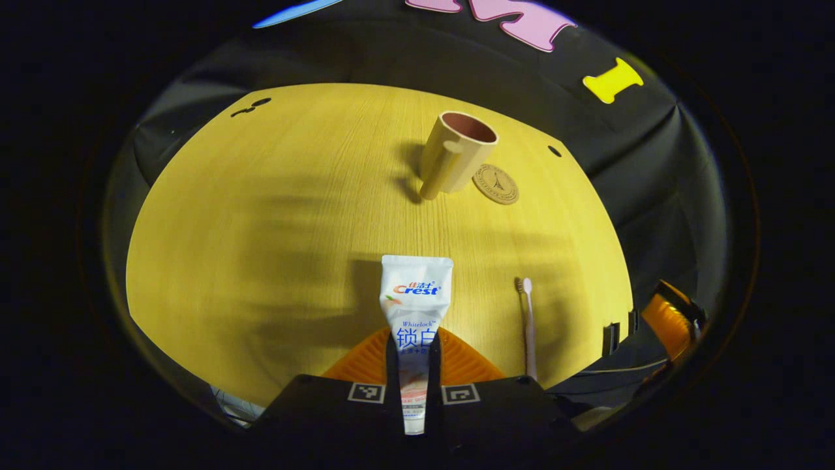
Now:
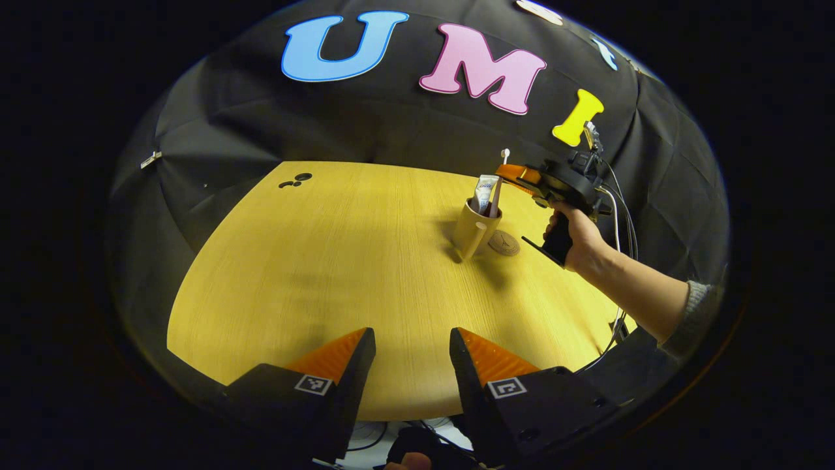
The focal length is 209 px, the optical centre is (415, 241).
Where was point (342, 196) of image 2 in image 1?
[293, 118]
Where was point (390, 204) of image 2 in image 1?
[347, 124]
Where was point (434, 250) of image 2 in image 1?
[382, 183]
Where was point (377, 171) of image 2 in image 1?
[349, 91]
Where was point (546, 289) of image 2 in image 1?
[542, 264]
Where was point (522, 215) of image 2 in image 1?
[528, 155]
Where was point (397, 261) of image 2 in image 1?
[324, 195]
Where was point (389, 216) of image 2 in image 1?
[339, 137]
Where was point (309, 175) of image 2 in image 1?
[268, 99]
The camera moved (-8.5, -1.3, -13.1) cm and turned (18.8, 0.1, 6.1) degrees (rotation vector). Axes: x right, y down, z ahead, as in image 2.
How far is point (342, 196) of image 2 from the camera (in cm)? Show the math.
Same point in image 1: (293, 118)
Lens distortion: too large to triangulate
Depth by eye ~ 50.4 cm
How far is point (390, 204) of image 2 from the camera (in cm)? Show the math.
Same point in image 1: (347, 124)
Lens distortion: too large to triangulate
Depth by eye ~ 51.1 cm
